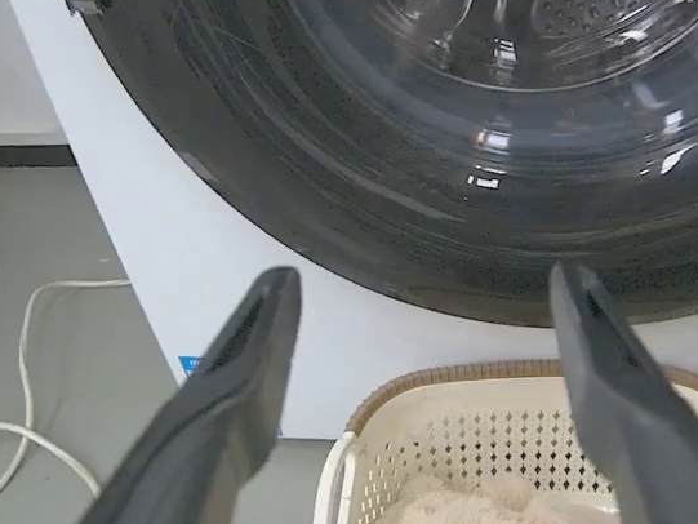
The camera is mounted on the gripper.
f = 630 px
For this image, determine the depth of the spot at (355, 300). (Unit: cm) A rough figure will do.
Roughly 46cm from the viewpoint.
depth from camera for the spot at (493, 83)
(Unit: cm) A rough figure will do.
Looks like 39cm.
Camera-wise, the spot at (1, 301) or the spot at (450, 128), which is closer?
That would be the spot at (450, 128).
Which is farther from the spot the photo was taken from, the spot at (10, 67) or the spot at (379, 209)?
the spot at (10, 67)
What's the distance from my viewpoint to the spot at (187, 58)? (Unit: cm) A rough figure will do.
34cm or so.
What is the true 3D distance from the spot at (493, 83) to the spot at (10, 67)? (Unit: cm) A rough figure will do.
That's roughly 94cm.
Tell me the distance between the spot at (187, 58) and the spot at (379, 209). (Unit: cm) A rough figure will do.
Roughly 13cm.
